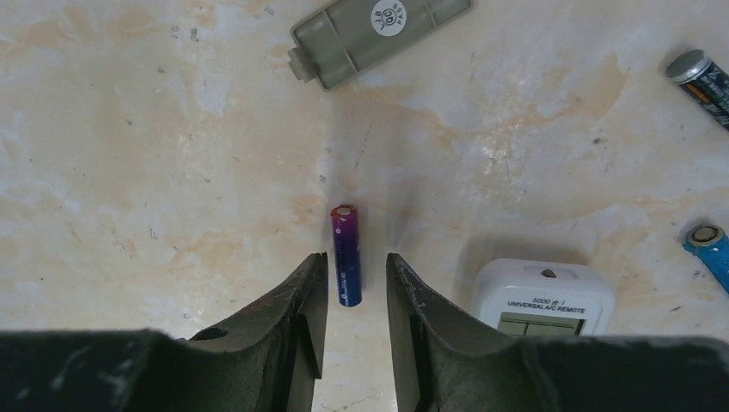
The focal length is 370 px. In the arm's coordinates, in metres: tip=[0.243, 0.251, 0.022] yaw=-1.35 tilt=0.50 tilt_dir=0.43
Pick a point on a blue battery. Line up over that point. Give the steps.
Blue battery: pixel (705, 242)
Spot straight below the gripper: (355, 256)
Offset right in the picture ≈ 0.127 m
Offset up in the picture ≈ 0.015 m
Picture right, in the arm's axes = (cos(yaw), sin(yaw)) = (cos(-1.35), sin(-1.35)) = (0.219, -0.976)
Picture up, in the arm's axes = (-sin(yaw), cos(yaw)) = (0.976, 0.219)
Move = offset right · picture right + offset up · picture up = 0.127 · (0.219, -0.976) + 0.015 · (0.976, 0.219) = (0.042, -0.121) m
Target = tip + move = (0.243, 0.251) + (0.042, -0.121) = (0.285, 0.130) m
Length of the move = √(0.042² + (-0.121)²) = 0.128 m
Lined up to begin with (within 0.02 m)? 0.128 ≥ 0.02, so no
